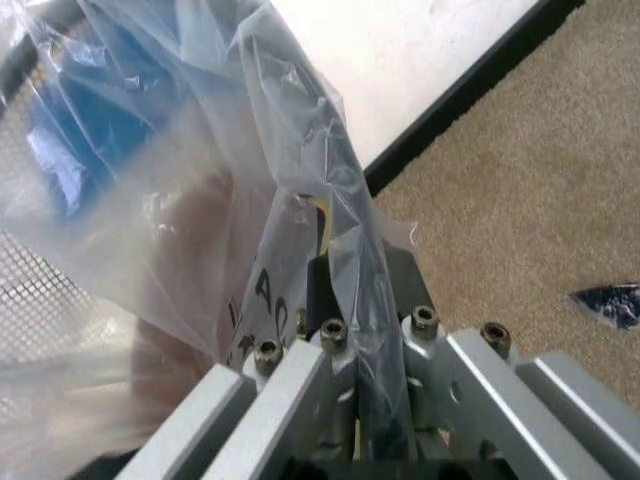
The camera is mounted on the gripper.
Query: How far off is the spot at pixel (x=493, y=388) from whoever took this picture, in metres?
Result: around 0.065 metres
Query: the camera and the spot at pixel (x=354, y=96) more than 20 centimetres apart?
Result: yes
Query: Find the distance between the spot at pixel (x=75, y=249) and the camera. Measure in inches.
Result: around 7.5 inches
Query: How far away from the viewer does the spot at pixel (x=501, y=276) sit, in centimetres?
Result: around 40.8 centimetres
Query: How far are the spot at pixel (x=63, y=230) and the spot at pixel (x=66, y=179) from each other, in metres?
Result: around 0.023 metres
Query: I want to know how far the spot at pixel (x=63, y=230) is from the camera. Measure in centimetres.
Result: around 18.8 centimetres
